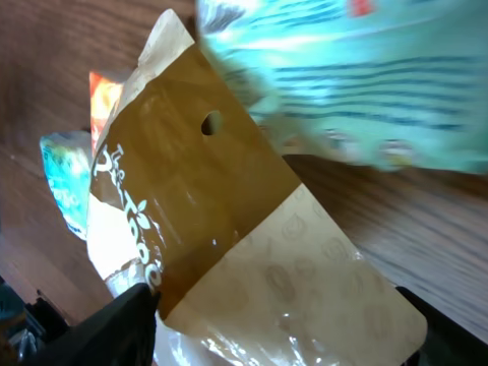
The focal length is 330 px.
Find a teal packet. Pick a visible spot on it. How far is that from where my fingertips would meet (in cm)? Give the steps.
Where the fingertips would meet: pixel (277, 302), depth ≈ 9.5 cm
Teal packet: pixel (65, 146), depth ≈ 19.3 cm
Ahead = object depth − fingertip depth = 19.3 − 9.5 = 9.8 cm
Right of the fingertips ≈ -12.5 cm
Down from the fingertips ≈ -5.5 cm
Straight-line distance = √(ahead² + right² + down²) = √(9.8² + (-12.5)² + (-5.5)²) = 16.8 cm
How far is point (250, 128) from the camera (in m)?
0.10
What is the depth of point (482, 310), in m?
0.12
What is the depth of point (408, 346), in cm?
7.0
